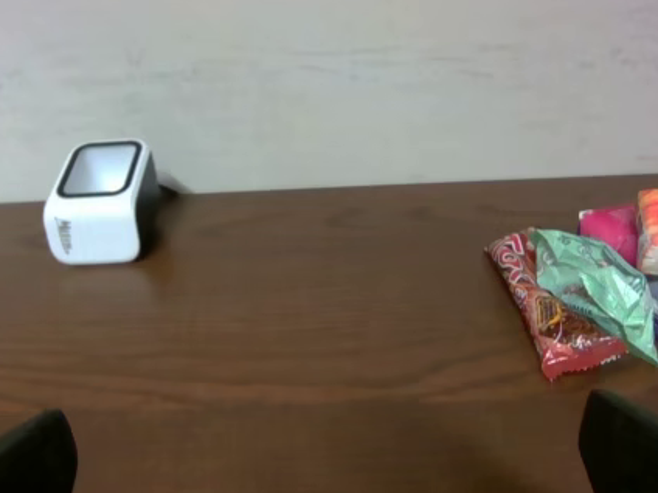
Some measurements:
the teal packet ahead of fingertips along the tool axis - 24.2 cm
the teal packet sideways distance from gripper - Right: 18.7 cm
